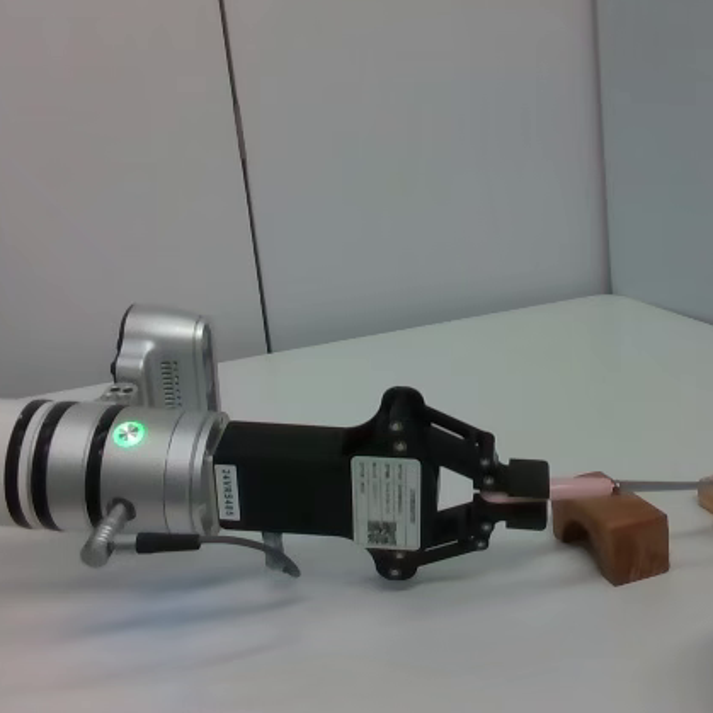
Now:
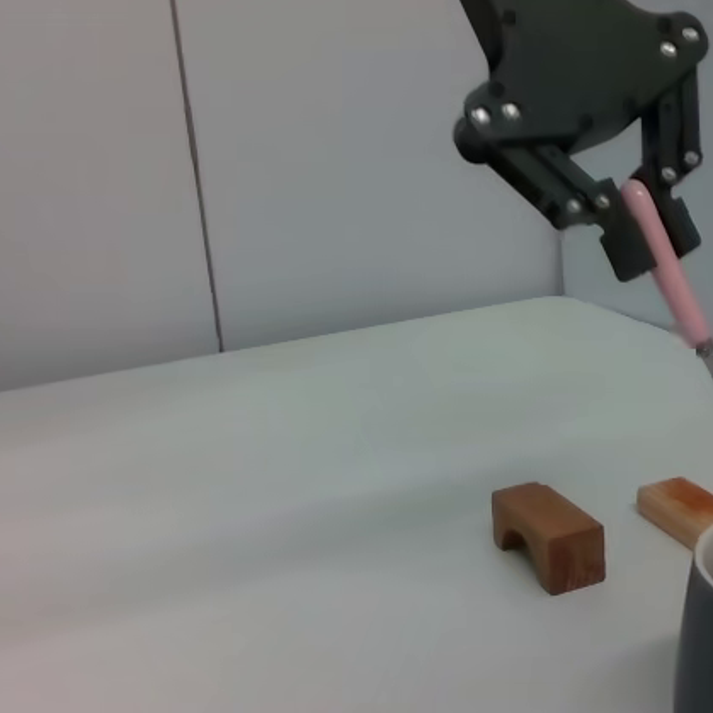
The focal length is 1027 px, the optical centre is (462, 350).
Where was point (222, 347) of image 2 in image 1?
[270, 348]
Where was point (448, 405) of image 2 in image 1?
[499, 402]
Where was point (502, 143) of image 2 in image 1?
moved
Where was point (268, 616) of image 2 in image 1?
[328, 607]
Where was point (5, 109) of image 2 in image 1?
[59, 115]
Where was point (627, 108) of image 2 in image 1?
moved
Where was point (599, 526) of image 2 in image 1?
[663, 515]
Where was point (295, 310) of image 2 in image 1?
[343, 312]
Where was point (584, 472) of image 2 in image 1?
[641, 465]
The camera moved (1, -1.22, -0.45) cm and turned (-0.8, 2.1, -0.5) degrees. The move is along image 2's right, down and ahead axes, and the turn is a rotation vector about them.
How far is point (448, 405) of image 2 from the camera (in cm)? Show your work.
In image 1: (499, 402)
Lens distortion: small
With the camera's turn undone = (499, 402) rotated by (0.8, -2.1, 0.5) degrees = (461, 388)
Shift in y = 388 - 405 = -17 px
Pixels from centre = 388 - 350 = 38 px
Depth = (focal length · move down - pixels from centre · move ahead) / shift = (1027 · (-1.22) - 38 · (-0.45)) / (-17) = (-1252.94 - (-17.1)) / (-17) = -1235.84 / (-17) = 72.7 cm
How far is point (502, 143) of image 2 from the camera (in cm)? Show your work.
In image 1: it moved, so can't triangulate
Depth ≈ 33.7 cm
